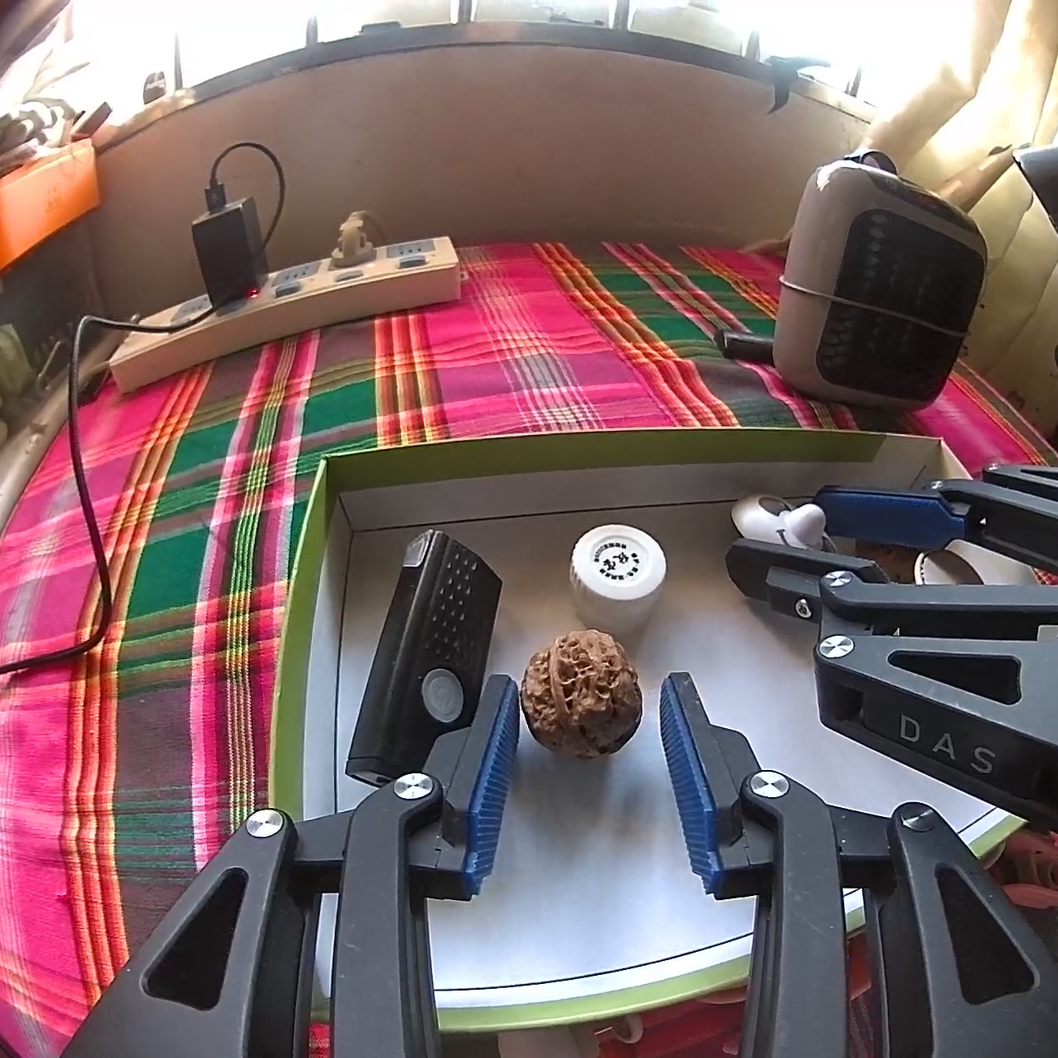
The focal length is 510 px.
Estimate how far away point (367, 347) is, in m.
0.243
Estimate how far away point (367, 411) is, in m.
0.206
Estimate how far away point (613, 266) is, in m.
0.349
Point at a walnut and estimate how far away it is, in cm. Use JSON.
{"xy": [580, 696], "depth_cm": 10.9}
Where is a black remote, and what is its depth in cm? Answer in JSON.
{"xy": [429, 662], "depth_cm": 11.1}
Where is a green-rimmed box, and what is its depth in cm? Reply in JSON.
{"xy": [589, 922], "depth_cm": 9.8}
